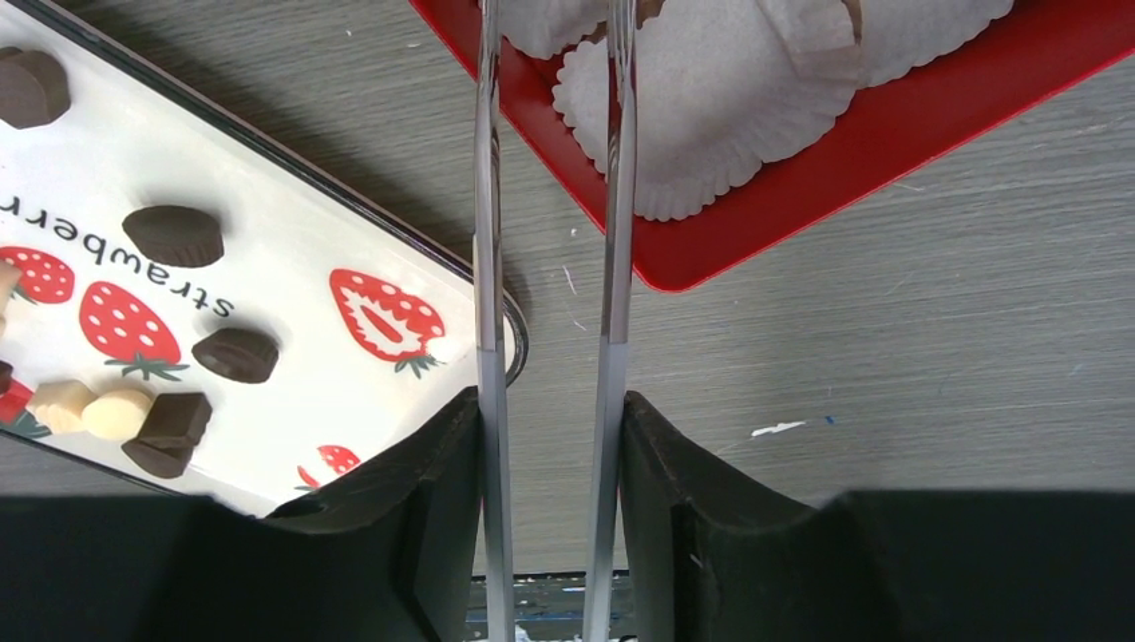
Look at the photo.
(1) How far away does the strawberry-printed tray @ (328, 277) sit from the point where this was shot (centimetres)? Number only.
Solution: 25.6
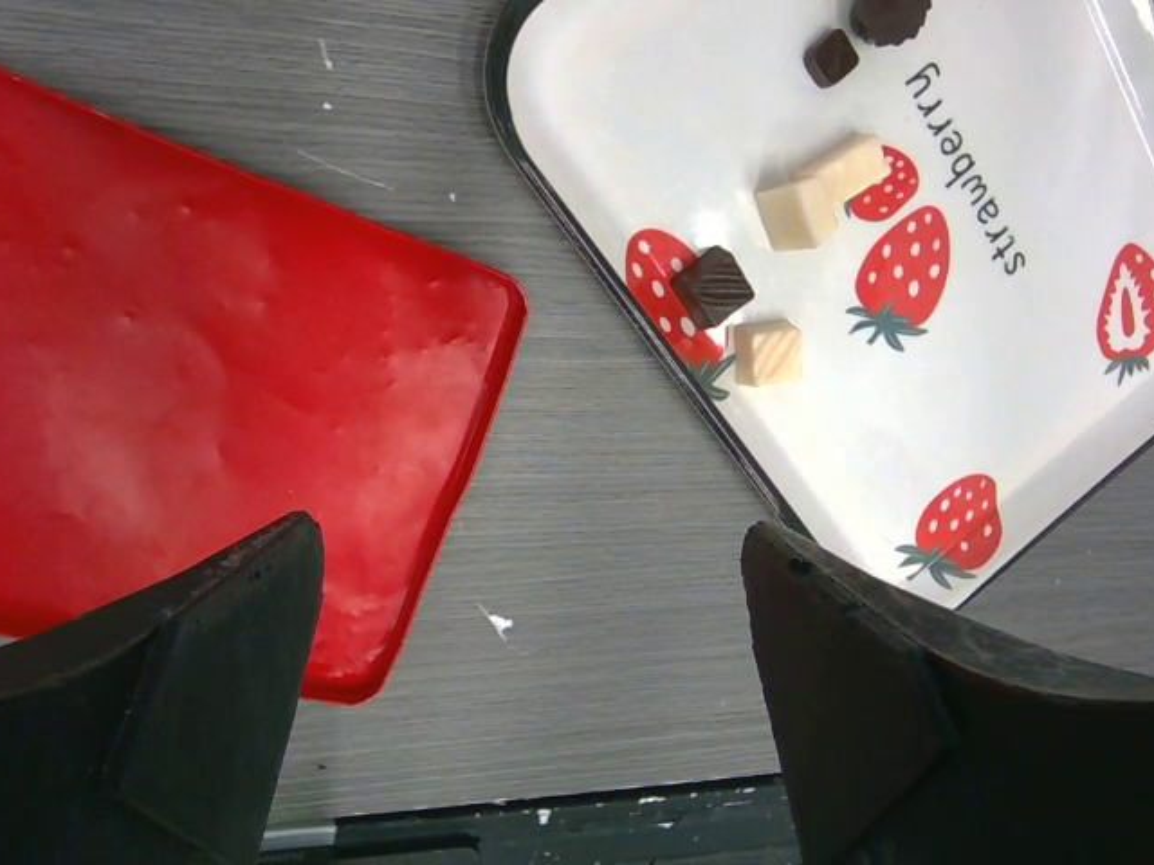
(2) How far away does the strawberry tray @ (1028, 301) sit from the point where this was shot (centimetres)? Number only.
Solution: 37.3
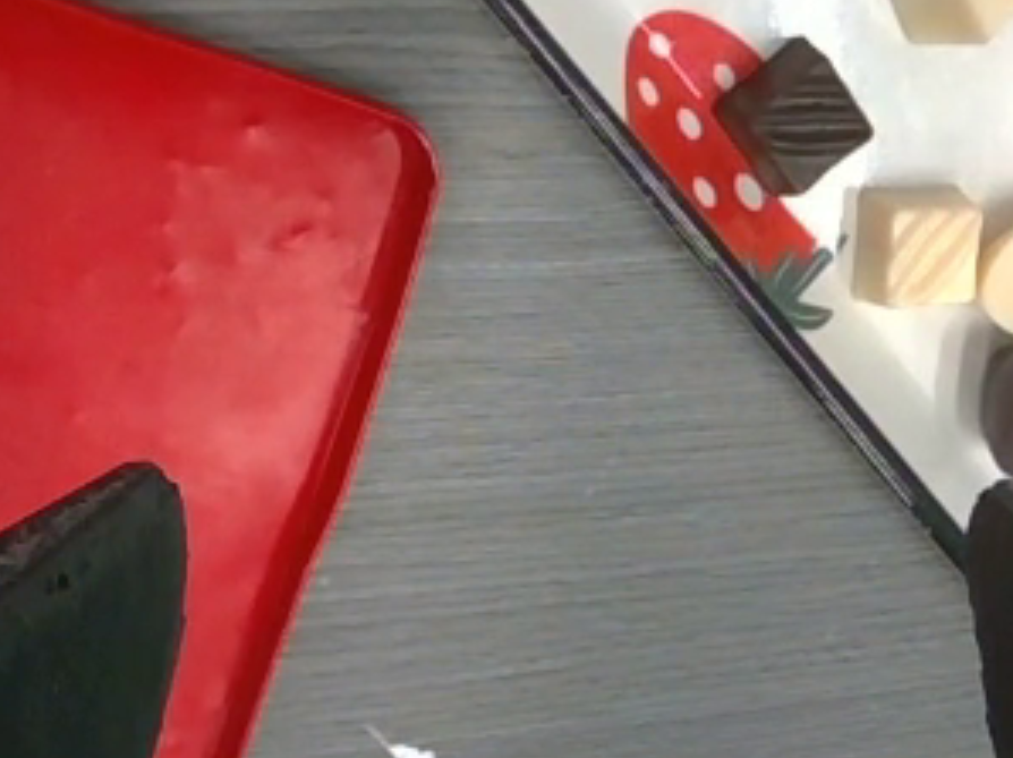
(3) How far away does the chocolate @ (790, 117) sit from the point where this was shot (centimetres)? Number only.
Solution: 31.8
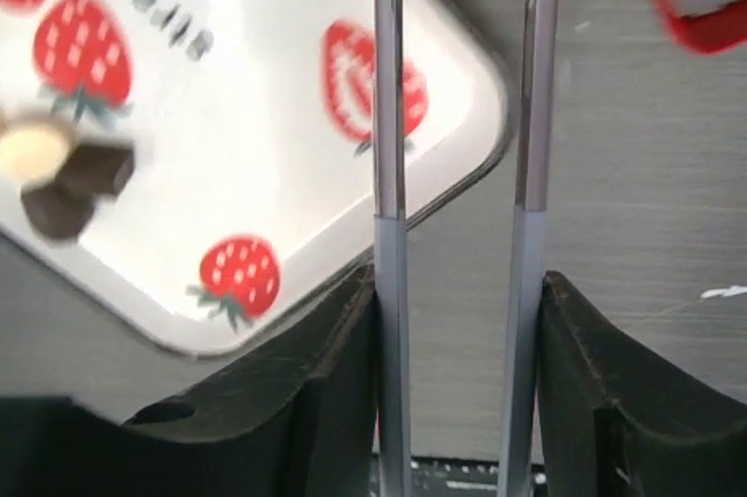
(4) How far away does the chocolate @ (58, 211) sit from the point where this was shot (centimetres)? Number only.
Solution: 34.3
